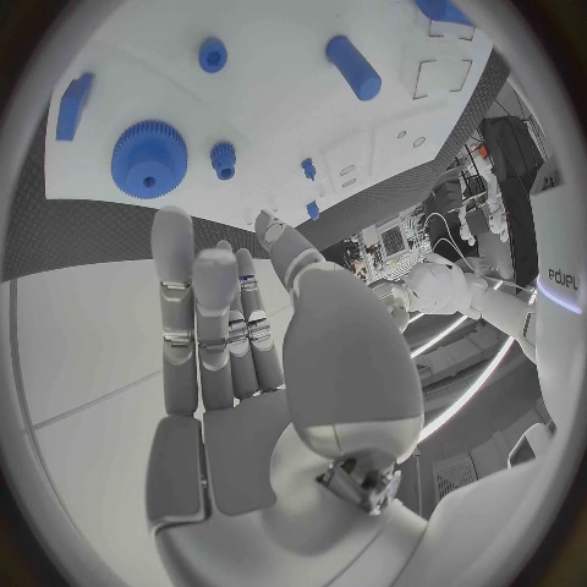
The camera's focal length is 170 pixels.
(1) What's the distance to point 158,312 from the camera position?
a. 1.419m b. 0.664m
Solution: b
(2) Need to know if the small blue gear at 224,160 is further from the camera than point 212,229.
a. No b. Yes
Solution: a
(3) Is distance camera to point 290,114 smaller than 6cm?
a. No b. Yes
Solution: a
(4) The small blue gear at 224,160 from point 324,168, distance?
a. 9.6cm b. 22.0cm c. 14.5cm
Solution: c
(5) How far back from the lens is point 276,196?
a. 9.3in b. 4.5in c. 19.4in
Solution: a
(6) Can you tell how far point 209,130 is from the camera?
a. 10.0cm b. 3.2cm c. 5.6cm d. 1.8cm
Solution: a
